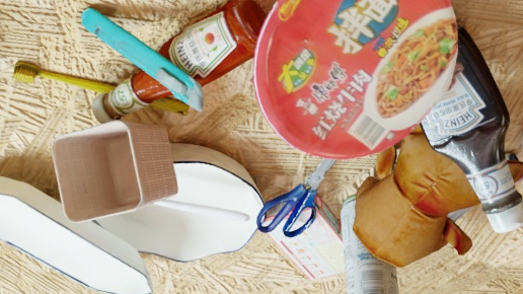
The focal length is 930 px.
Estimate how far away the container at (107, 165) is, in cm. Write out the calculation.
Edge pixels: (56, 179), (172, 152)
Actual size across the line of sight ≈ 12.4 cm
Size in the image = √((172 − 56)² + (179 − 152)²) = 119 px
Depth = focal length × actual size / size in the image = 930 × 12.4 / 119 = 96.9 cm
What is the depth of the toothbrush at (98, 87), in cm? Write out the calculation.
Edge pixels: (13, 69), (187, 113)
Actual size across the line of sight ≈ 18.8 cm
Size in the image = √((187 − 13)² + (113 − 69)²) = 179 px
Depth = focal length × actual size / size in the image = 930 × 18.8 / 179 = 97.7 cm
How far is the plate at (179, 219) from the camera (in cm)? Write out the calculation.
Edge pixels: (230, 157), (137, 251)
Actual size across the line of sight ≈ 15.5 cm
Size in the image = √((230 − 137)² + (251 − 157)²) = 132 px
Depth = focal length × actual size / size in the image = 930 × 15.5 / 132 = 109.2 cm
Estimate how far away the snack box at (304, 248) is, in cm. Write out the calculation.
Edge pixels: (279, 225), (318, 280)
Actual size across the line of sight ≈ 8.4 cm
Size in the image = √((318 − 279)² + (280 − 225)²) = 67 px
Depth = focal length × actual size / size in the image = 930 × 8.4 / 67 = 116.6 cm
